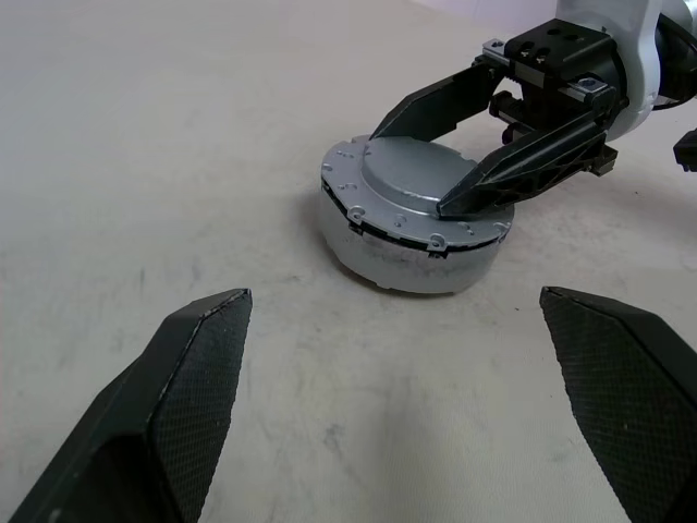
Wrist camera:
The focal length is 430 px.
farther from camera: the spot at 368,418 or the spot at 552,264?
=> spot at 552,264
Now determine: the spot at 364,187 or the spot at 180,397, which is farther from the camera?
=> spot at 364,187
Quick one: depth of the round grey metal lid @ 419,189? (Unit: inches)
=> 7.2
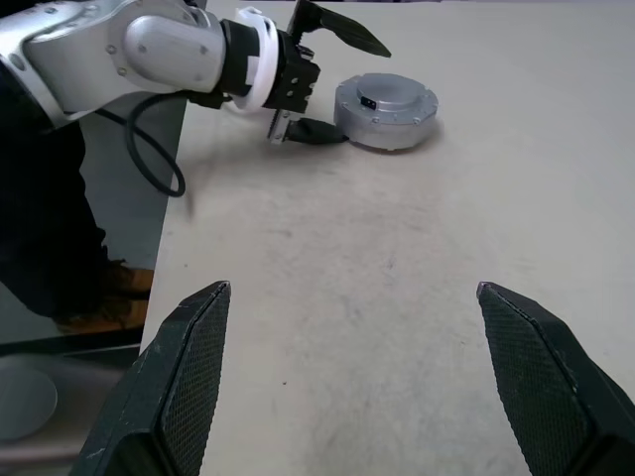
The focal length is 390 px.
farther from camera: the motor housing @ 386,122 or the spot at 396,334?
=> motor housing @ 386,122
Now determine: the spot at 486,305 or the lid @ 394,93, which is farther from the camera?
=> lid @ 394,93
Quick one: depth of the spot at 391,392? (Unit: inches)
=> 7.8
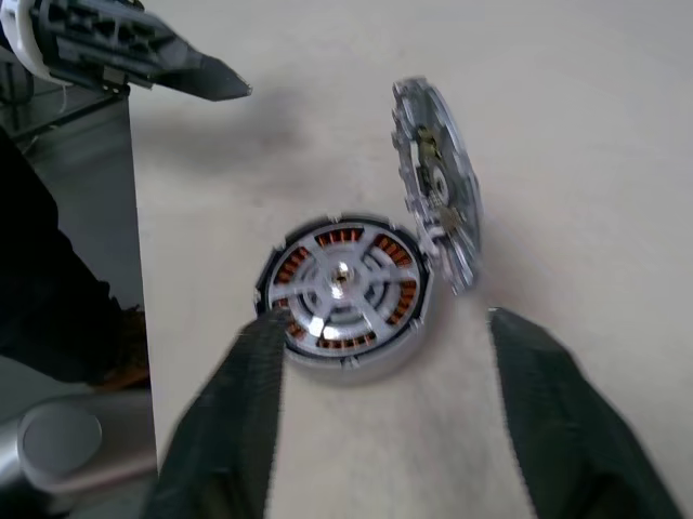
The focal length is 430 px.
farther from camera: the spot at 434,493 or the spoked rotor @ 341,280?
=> spoked rotor @ 341,280
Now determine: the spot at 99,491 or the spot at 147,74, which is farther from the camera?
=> spot at 99,491
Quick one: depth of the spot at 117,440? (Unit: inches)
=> 14.4
